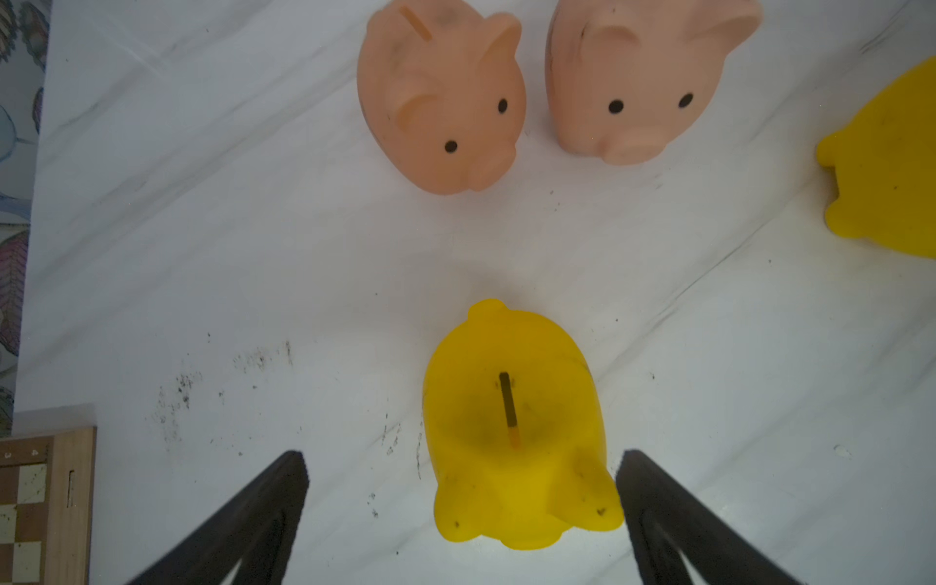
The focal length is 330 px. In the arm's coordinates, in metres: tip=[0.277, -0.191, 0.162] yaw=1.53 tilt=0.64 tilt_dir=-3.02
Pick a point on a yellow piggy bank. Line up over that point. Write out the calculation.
Yellow piggy bank: at (512, 409)
Going straight down, the gripper lands at: (479, 423)
Offset right in the image ≈ 0.016 m
Offset up in the image ≈ 0.006 m
Image right, in the arm's axes = (cos(yaw), sin(yaw)) = (cos(1.53), sin(1.53)) = (0.041, 0.999)
Image up, in the arm's axes = (-sin(yaw), cos(yaw)) = (-0.999, 0.041)
Move = offset right × image right + offset up × image up = 0.016 × (0.041, 0.999) + 0.006 × (-0.999, 0.041) = (-0.005, 0.016) m
New position = tip + move = (0.277, -0.191) + (-0.005, 0.016) = (0.272, -0.175) m
Length of the move = √((-0.005)² + 0.016²) = 0.017 m
Lined up before moving (within 0.02 m)? 0.017 < 0.02, so yes
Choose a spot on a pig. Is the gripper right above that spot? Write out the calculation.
Pig: at (440, 78)
Going straight down, the gripper lands at: (479, 423)
Offset right in the image ≈ -0.018 m
Offset up in the image ≈ 0.160 m
Image right, in the arm's axes = (cos(yaw), sin(yaw)) = (cos(1.53), sin(1.53)) = (0.041, 0.999)
Image up, in the arm's axes = (-sin(yaw), cos(yaw)) = (-0.999, 0.041)
Move = offset right × image right + offset up × image up = -0.018 × (0.041, 0.999) + 0.160 × (-0.999, 0.041) = (-0.161, -0.011) m
New position = tip + move = (0.277, -0.191) + (-0.161, -0.011) = (0.116, -0.202) m
Length of the move = √((-0.161)² + (-0.011)²) = 0.161 m
Lined up (within 0.02 m)? 0.161 ≥ 0.02, so no
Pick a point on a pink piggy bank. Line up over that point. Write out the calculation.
Pink piggy bank: at (635, 55)
Going straight down, the gripper lands at: (479, 423)
Offset right in the image ≈ 0.081 m
Offset up in the image ≈ 0.168 m
Image right, in the arm's axes = (cos(yaw), sin(yaw)) = (cos(1.53), sin(1.53)) = (0.041, 0.999)
Image up, in the arm's axes = (-sin(yaw), cos(yaw)) = (-0.999, 0.041)
Move = offset right × image right + offset up × image up = 0.081 × (0.041, 0.999) + 0.168 × (-0.999, 0.041) = (-0.165, 0.088) m
New position = tip + move = (0.277, -0.191) + (-0.165, 0.088) = (0.112, -0.103) m
Length of the move = √((-0.165)² + 0.088²) = 0.187 m
Lined up before moving (within 0.02 m)? 0.187 ≥ 0.02, so no
